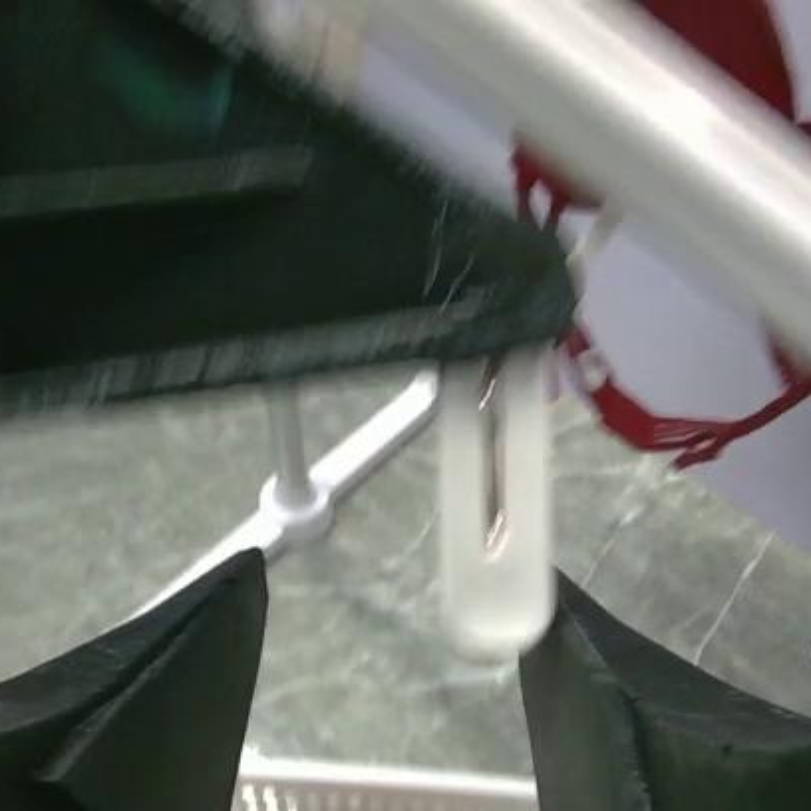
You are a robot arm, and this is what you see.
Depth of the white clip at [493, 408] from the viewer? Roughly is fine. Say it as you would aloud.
ten centimetres
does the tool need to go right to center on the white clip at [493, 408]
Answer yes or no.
yes
